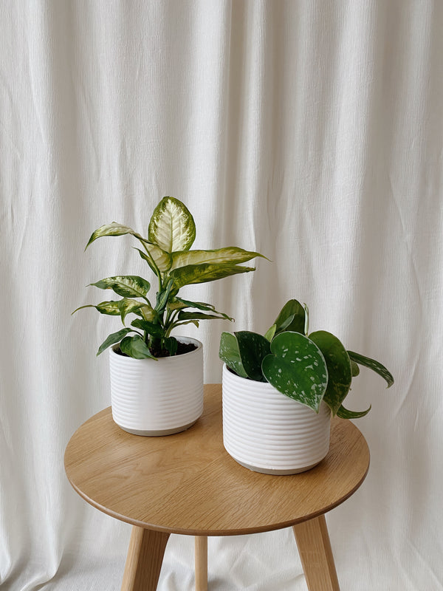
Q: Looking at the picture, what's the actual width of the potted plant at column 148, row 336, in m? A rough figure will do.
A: 0.21
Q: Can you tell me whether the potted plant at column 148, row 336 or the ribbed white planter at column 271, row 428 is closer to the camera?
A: ribbed white planter
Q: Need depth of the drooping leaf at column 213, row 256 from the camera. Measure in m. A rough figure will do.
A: 0.94
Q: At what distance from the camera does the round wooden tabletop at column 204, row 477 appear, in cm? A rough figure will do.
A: 88
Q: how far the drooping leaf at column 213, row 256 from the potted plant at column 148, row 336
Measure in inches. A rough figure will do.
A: 6
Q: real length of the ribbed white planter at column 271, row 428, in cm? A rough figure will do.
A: 14
